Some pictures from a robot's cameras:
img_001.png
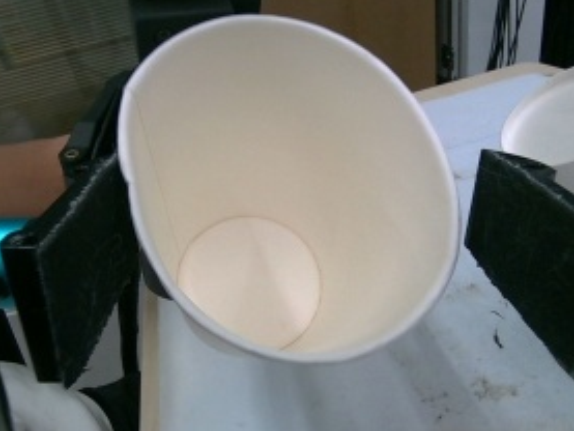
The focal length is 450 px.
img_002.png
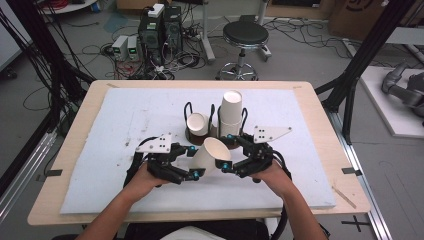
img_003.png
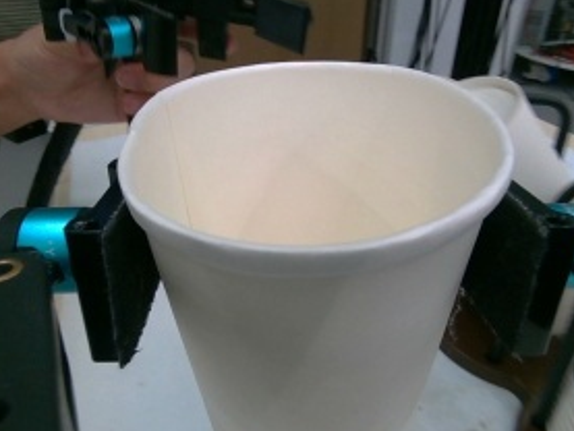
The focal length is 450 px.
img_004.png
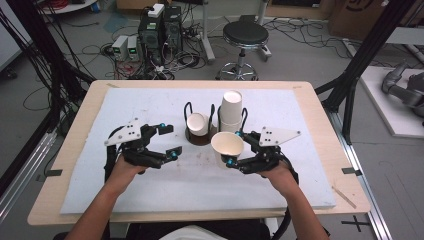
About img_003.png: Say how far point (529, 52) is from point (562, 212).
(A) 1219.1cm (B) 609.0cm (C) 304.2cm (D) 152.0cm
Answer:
C
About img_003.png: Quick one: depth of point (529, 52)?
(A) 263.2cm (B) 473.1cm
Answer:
A
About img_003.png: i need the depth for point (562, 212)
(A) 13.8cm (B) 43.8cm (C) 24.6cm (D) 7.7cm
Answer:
D
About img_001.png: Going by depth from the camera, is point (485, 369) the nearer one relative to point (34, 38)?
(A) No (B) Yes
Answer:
B
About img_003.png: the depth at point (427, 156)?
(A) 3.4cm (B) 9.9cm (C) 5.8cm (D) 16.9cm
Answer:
B
